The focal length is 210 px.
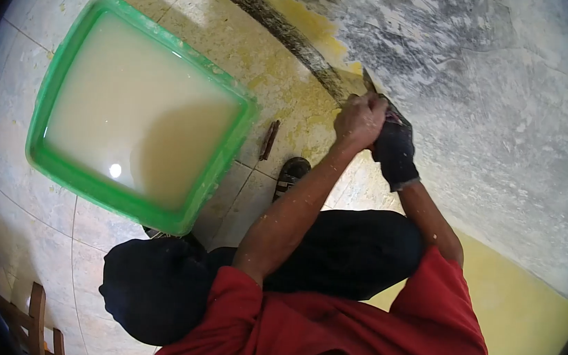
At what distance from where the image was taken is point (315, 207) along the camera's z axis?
304mm

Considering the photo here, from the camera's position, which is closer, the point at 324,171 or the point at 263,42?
the point at 324,171

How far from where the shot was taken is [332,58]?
39.1cm

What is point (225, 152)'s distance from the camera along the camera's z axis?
0.38 meters

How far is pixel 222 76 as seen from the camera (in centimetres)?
29.3

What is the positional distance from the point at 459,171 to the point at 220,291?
601 mm

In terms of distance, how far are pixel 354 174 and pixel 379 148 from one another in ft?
1.62

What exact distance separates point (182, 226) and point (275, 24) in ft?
1.50

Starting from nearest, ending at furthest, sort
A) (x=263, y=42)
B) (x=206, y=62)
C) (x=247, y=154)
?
1. (x=206, y=62)
2. (x=263, y=42)
3. (x=247, y=154)

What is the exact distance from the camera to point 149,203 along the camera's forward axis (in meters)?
0.35

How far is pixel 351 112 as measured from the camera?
0.32m

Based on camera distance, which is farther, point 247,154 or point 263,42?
point 247,154

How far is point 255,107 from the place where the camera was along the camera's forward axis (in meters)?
0.35

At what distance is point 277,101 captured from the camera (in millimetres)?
502

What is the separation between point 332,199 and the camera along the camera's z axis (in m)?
0.78

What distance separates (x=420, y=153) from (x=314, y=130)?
0.33 m

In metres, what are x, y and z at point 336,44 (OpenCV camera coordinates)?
(0.096, -0.249, 0.331)

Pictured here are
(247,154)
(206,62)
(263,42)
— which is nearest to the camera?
(206,62)

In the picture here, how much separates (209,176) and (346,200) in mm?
612

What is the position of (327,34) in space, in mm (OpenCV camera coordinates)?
(77, -261, 317)

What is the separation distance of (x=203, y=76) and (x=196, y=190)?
0.21 meters

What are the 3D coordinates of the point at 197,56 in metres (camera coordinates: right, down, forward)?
(-0.131, -0.178, 0.259)
